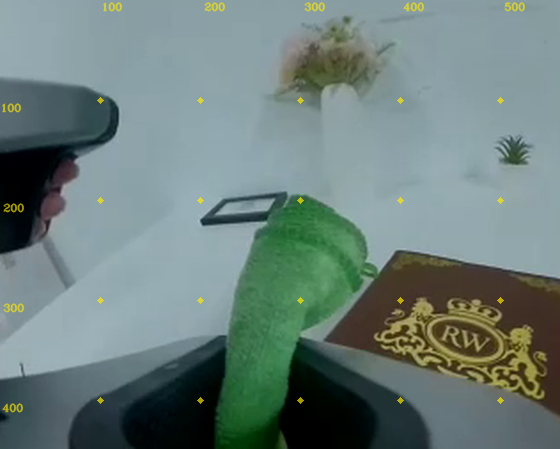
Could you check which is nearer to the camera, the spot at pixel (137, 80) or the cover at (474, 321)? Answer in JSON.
{"estimate": "cover at (474, 321)"}
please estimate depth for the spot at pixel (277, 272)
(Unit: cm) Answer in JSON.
{"estimate_cm": 8.8}
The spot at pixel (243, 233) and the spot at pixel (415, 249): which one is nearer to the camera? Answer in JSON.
{"estimate": "spot at pixel (415, 249)"}
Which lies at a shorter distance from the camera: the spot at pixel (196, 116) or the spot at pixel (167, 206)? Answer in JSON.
{"estimate": "spot at pixel (196, 116)"}
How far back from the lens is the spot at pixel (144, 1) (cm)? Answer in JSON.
{"estimate_cm": 43.7}
